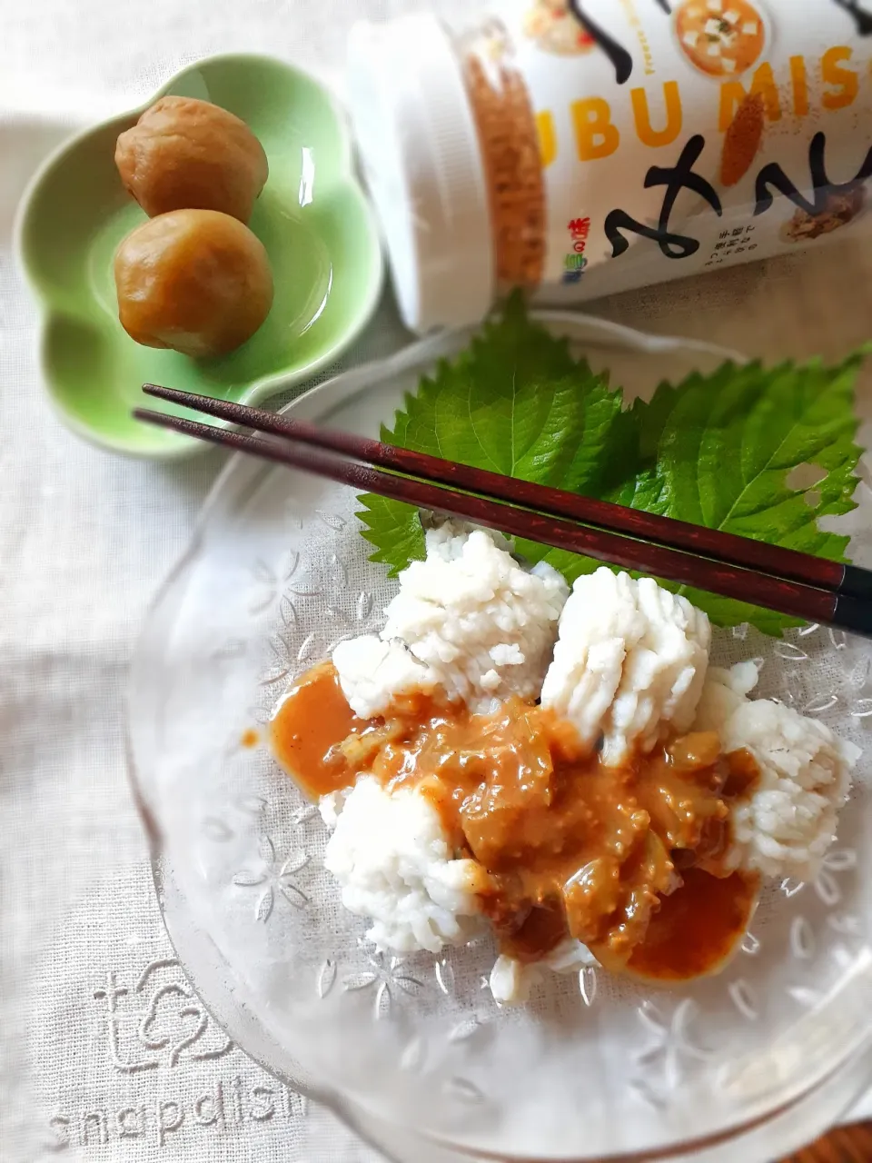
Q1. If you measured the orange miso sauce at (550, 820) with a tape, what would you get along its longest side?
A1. ~108 mm

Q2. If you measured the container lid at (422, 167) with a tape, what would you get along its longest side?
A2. ~65 mm

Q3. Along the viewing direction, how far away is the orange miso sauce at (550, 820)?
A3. ~272 mm

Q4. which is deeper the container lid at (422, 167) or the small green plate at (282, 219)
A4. the small green plate

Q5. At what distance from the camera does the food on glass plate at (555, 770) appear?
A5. ~277 mm

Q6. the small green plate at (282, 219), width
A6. ~101 mm

